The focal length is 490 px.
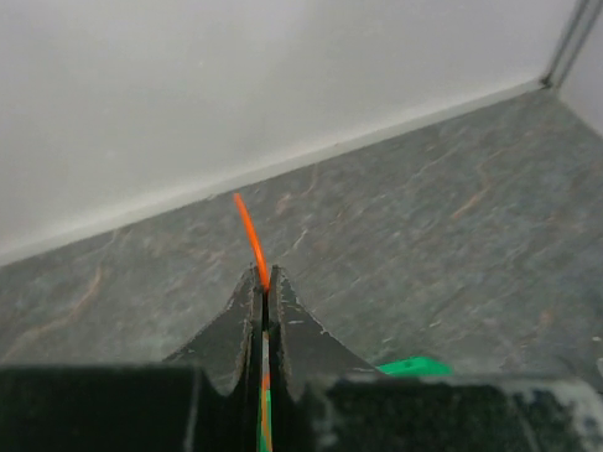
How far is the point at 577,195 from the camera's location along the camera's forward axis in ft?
2.27

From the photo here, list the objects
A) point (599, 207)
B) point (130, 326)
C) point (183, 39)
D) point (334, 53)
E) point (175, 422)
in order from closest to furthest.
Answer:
point (175, 422) → point (183, 39) → point (130, 326) → point (334, 53) → point (599, 207)

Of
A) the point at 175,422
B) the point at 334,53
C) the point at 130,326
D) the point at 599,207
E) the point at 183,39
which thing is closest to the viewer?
the point at 175,422

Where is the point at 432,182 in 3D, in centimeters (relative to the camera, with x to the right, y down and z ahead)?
(18.9, -6.3, 71.1)

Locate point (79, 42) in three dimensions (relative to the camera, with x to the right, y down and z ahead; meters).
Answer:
(-0.230, -0.190, 0.486)

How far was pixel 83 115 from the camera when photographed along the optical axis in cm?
55.1

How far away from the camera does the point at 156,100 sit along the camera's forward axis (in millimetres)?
577

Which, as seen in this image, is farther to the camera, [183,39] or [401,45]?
[401,45]

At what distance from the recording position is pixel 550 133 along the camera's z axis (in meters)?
0.76

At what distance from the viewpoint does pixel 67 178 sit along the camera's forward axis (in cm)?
61.1

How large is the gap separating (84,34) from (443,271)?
498 mm

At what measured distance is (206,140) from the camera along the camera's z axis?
65.7 cm

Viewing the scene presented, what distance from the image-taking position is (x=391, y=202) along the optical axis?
2.268 ft

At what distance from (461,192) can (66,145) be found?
1.739ft

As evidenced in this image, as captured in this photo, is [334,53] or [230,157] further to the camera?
[230,157]

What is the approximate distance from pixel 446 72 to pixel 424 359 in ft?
1.48

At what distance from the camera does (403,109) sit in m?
0.77

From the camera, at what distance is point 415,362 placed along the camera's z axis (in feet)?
1.62

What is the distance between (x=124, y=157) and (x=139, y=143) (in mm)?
30

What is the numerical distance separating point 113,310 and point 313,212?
0.29 meters

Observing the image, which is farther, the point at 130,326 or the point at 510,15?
the point at 510,15

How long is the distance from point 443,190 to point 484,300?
174mm

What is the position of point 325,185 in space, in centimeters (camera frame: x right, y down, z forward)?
(3.4, -6.0, 71.2)
